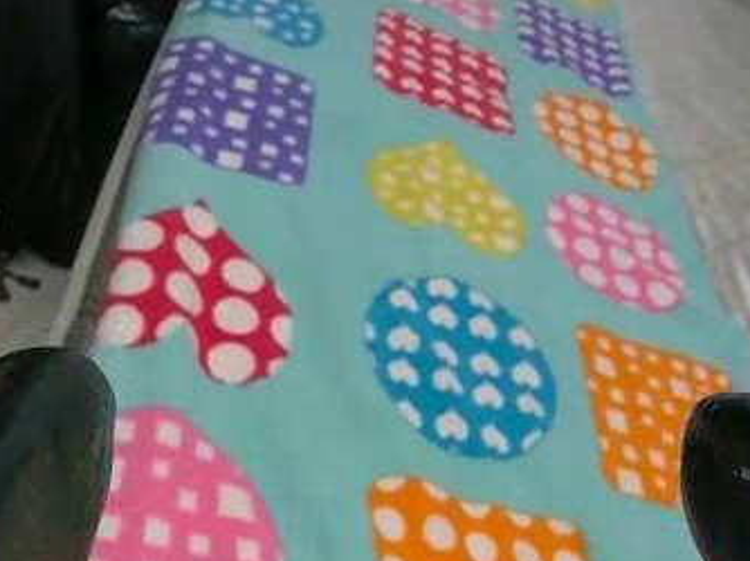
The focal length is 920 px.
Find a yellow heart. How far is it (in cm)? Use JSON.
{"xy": [430, 182], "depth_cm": 67.3}
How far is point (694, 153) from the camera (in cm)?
91.5
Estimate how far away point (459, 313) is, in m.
0.590
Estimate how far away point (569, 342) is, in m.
0.618
